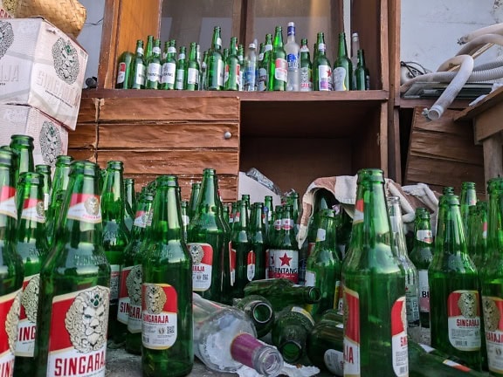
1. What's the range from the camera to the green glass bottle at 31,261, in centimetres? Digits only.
86.1
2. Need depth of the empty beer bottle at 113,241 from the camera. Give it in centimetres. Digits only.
104.4
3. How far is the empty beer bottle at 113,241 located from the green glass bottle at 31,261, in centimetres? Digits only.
19.9
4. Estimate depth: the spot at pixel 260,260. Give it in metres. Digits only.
1.411
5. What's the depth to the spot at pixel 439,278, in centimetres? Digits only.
93.3
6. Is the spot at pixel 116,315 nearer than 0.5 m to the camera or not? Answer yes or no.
No.
